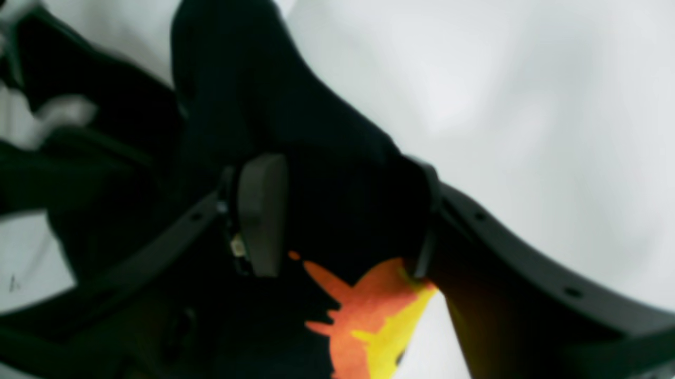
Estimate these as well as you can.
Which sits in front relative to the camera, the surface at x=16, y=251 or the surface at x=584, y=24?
Between the surface at x=16, y=251 and the surface at x=584, y=24, the one closer to the camera is the surface at x=584, y=24.
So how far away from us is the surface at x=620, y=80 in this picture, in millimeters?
The distance between the lens and the surface at x=620, y=80 is 153 millimetres.
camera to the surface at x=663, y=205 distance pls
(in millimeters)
From where the picture was taken, the surface at x=663, y=205 is about 133 millimetres away.
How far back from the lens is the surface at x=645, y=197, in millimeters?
The range from the camera to the surface at x=645, y=197 is 135 millimetres.
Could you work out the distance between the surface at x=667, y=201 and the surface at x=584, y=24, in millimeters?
Taking depth into account, the surface at x=667, y=201 and the surface at x=584, y=24 are 109 millimetres apart.
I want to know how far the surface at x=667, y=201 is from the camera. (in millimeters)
Judging by eye, the surface at x=667, y=201 is 133 millimetres from the camera.
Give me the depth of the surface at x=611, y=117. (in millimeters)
From the lens, the surface at x=611, y=117 is about 149 millimetres away.
